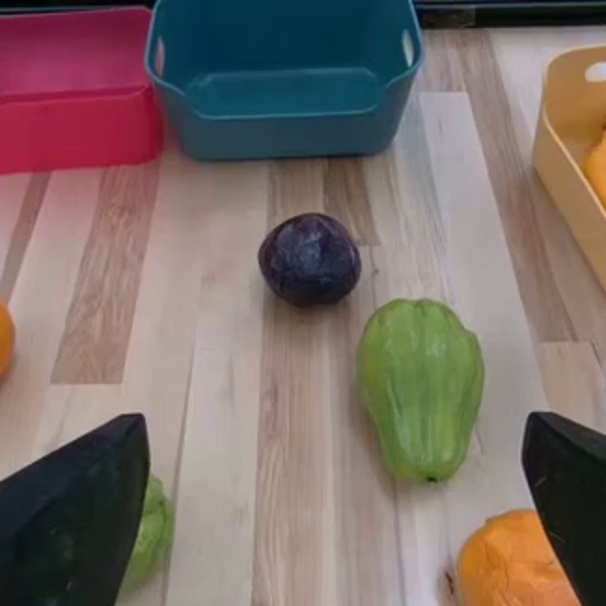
Operator: Which direction word would guide someone correctly about where the dark purple fruit at column 310, row 258 is relative to the green squash, left or right?
Robot: left
Operator: Suppose two grippers wait at opposite side edges of the image. Which one, left or right, has the longer reach to the green squash?
Robot: left
Operator: In top-left-origin pixel coordinates, would checking whether the y of the dark purple fruit at column 310, row 258 exceeds the y of the green squash return true?
Robot: no
